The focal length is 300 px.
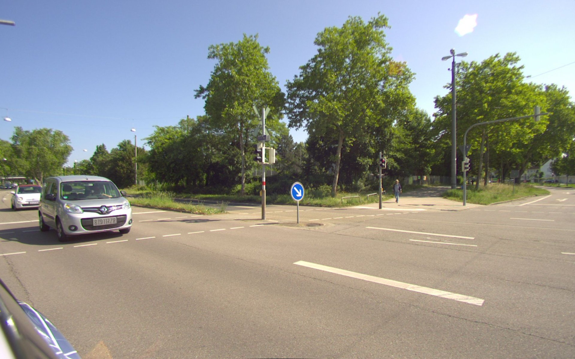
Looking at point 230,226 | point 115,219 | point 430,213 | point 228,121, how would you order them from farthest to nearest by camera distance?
1. point 228,121
2. point 430,213
3. point 230,226
4. point 115,219

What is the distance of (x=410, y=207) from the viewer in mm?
17910

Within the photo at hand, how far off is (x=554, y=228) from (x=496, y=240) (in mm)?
3454

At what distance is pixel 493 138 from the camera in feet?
119

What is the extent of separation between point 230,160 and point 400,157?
19.7 meters

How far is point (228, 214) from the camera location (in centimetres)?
1394

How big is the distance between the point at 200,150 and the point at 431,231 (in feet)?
88.2

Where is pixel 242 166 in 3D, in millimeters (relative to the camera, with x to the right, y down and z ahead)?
(-3933, -1099, 28980)

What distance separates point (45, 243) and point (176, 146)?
91.8 feet

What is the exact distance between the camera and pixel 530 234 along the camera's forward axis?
26.0 feet

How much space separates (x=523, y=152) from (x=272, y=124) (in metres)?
41.2

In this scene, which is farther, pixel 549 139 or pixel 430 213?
pixel 549 139

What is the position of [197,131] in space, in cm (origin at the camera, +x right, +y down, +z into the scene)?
(-953, -506, 3314)

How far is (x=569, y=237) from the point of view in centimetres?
748

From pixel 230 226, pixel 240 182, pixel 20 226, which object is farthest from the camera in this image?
pixel 240 182

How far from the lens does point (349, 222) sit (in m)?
10.9

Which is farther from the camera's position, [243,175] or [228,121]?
[243,175]

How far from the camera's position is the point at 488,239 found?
7.31 metres

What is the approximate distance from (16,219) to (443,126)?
3251 centimetres

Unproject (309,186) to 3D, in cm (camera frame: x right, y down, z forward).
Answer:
(263, 76, 2981)

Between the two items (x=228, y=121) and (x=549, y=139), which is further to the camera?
(x=549, y=139)

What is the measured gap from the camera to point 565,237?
7519 millimetres

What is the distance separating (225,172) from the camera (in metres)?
38.3
